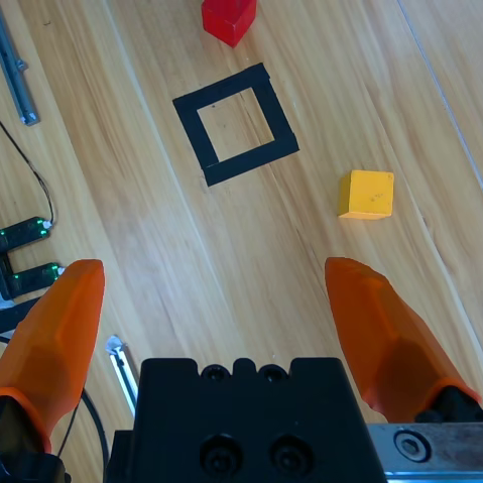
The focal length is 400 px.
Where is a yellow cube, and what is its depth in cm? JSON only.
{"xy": [366, 195], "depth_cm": 36.5}
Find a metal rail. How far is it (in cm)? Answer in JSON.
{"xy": [8, 61], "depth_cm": 42.1}
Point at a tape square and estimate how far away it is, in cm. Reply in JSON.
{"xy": [251, 166], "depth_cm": 41.2}
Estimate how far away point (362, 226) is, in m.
0.40
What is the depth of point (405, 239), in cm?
39.8
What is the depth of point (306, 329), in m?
0.40
